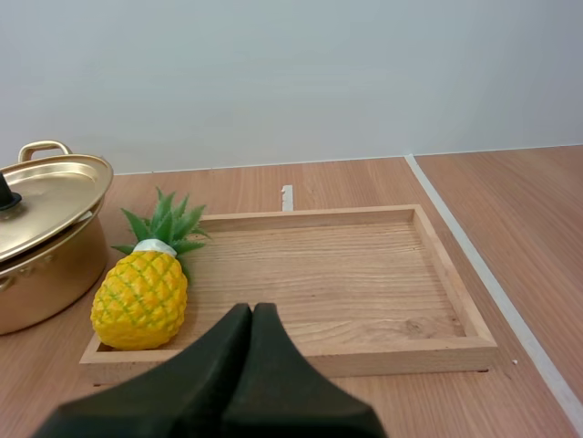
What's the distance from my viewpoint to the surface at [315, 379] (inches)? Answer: Depth: 3 inches.
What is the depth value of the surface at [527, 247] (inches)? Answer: Roughly 12 inches.
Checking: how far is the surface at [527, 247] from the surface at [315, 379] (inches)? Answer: They're about 13 inches apart.
